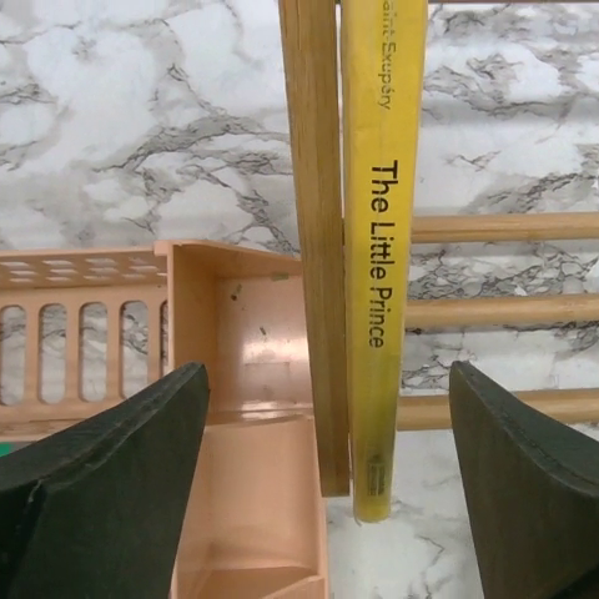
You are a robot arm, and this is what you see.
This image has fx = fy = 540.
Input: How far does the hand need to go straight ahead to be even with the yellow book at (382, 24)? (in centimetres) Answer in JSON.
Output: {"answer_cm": 1.5}
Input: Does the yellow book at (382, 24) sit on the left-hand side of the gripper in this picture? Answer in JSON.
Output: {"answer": false}
